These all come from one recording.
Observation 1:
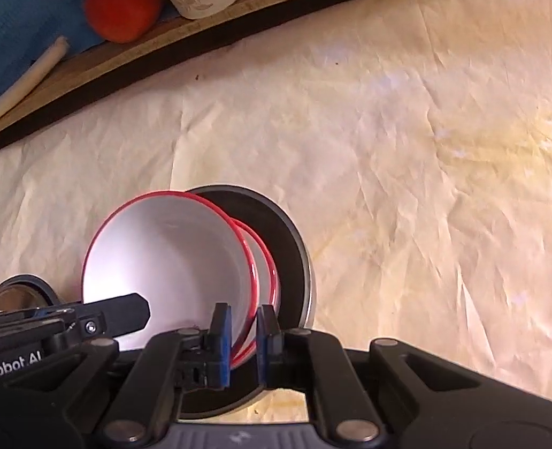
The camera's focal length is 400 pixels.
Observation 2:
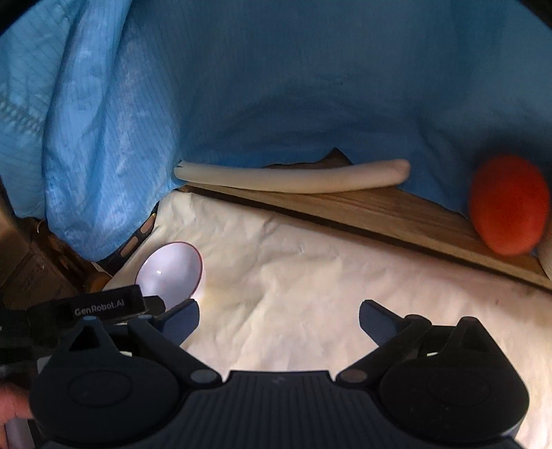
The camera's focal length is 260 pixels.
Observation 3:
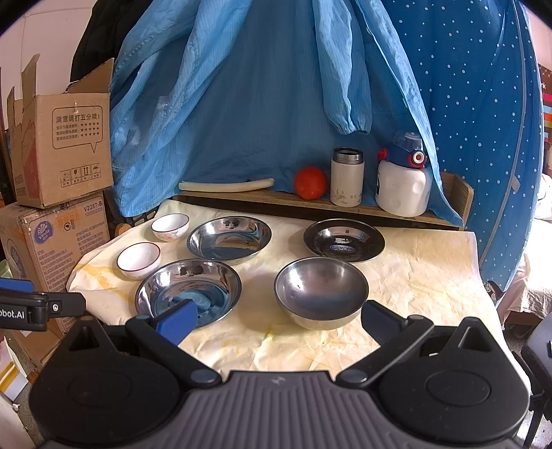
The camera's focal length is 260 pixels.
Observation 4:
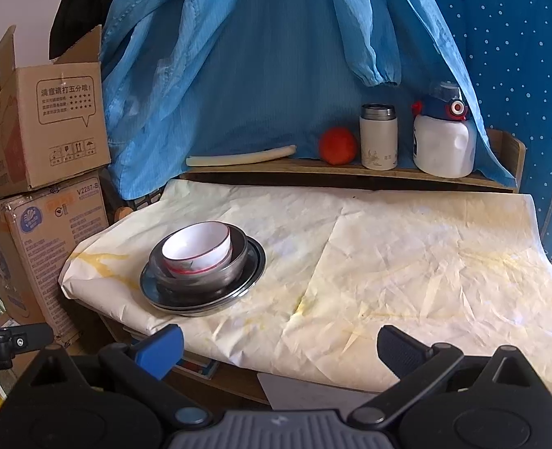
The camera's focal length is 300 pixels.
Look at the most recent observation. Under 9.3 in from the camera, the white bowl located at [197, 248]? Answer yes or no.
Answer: No.
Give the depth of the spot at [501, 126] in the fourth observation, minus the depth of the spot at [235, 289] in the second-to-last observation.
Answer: 3.6 in.
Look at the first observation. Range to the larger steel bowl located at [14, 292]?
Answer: 10.9 in.
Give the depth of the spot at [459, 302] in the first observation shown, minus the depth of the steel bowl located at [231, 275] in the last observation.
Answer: -5.9 in.
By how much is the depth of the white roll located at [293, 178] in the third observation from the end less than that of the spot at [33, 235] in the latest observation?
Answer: 6.3 in.
